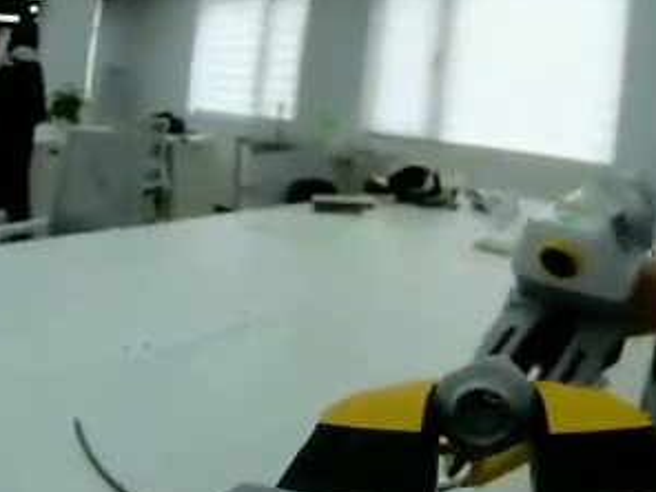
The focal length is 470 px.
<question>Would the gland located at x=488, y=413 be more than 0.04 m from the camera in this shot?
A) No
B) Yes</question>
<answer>B) Yes</answer>
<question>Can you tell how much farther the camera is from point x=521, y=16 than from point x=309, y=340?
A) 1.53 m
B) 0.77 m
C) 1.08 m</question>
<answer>A) 1.53 m</answer>
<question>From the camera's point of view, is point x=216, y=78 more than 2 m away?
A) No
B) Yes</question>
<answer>B) Yes</answer>
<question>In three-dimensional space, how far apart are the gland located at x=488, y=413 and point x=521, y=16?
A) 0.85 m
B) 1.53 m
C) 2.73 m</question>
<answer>C) 2.73 m</answer>
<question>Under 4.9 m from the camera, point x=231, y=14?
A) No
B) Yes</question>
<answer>B) Yes</answer>
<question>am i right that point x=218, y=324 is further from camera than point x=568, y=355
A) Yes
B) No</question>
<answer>A) Yes</answer>
